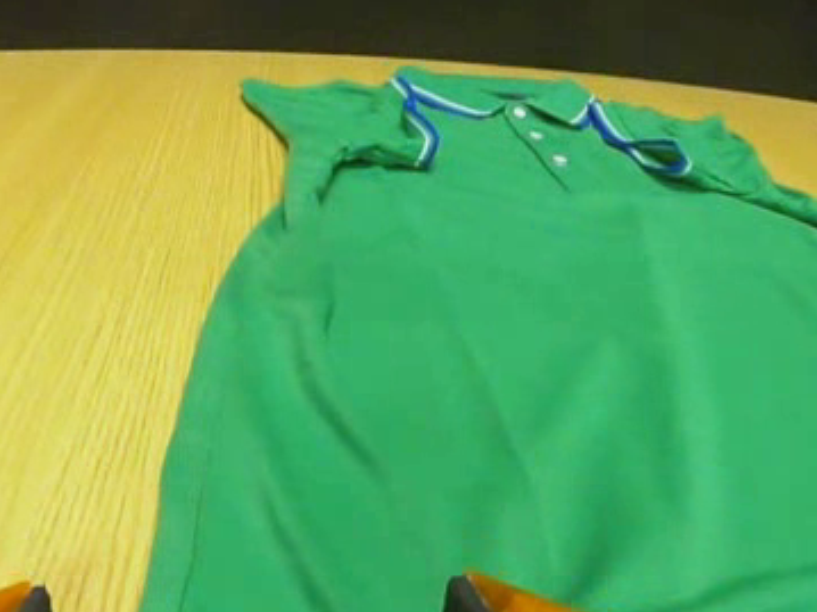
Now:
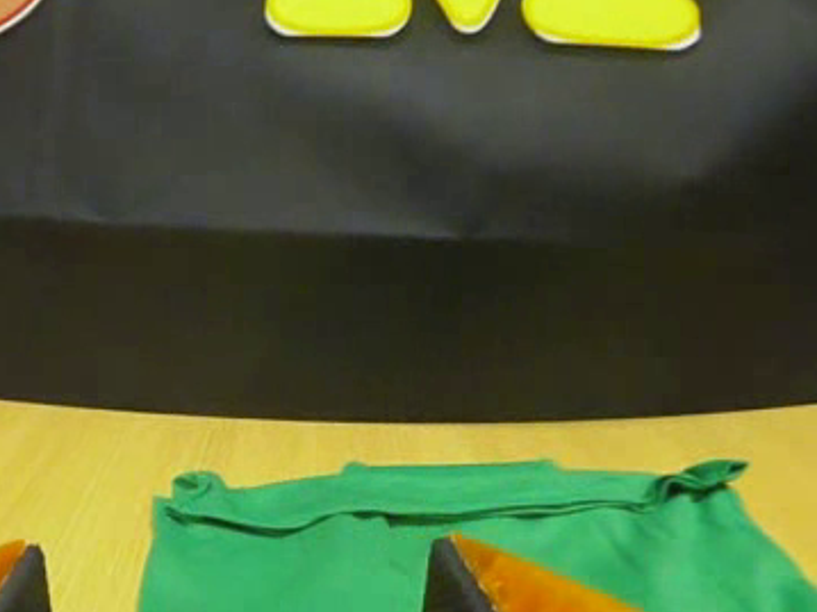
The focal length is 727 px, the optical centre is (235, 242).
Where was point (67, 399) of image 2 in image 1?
[145, 42]
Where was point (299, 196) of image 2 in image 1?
out of view
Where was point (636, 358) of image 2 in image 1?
[625, 22]
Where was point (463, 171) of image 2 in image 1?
out of view
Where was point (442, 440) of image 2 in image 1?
[465, 69]
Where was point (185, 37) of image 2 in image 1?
out of view
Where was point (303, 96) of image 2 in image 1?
out of view
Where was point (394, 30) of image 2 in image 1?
out of view
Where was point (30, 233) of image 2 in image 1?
out of view
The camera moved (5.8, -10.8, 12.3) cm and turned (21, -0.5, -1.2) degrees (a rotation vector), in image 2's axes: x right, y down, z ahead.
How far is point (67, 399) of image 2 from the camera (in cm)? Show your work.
Same point in image 1: (145, 42)
Lens distortion: too large to triangulate
Depth: about 56.1 cm
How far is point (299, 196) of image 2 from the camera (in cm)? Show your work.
Same point in image 1: out of view, so can't triangulate
Depth: about 52.7 cm
